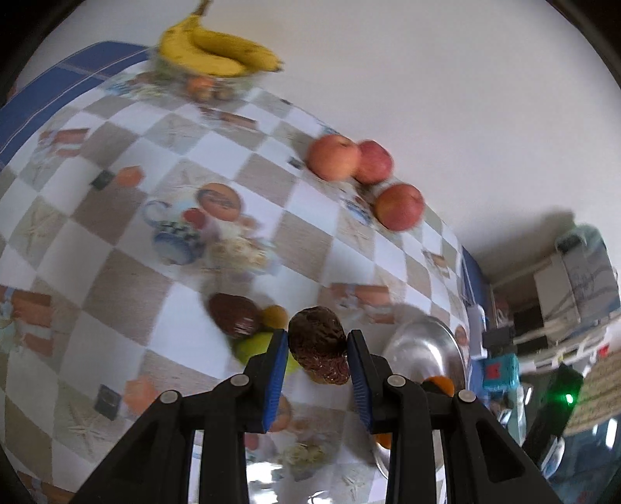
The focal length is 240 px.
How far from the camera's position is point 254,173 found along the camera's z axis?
0.252 meters

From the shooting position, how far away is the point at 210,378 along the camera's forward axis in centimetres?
16.4

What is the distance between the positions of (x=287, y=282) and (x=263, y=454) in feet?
0.543

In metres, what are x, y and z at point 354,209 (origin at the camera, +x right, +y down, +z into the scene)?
(0.056, -0.090, 0.329)

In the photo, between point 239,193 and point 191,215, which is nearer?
point 191,215

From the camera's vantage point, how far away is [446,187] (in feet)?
1.433

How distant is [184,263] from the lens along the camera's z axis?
185mm

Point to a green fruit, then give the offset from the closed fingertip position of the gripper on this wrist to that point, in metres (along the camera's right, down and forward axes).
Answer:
[254, 347], offset (-0.044, 0.021, 0.037)

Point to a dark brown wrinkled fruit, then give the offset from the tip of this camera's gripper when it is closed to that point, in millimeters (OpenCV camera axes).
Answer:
(318, 351), offset (2, 5, -15)

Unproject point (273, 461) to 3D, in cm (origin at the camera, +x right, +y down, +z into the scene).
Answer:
(-3.6, 16.6, 15.9)

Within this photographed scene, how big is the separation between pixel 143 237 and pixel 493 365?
26.10 inches

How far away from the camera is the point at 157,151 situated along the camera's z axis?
194mm

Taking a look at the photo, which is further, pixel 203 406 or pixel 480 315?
pixel 480 315

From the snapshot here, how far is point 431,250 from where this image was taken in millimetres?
435

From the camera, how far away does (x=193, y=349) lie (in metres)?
0.166

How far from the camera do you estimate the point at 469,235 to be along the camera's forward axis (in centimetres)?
52.9

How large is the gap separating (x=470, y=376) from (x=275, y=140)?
1.774 feet

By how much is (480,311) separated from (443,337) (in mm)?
202

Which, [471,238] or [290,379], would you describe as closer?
[290,379]
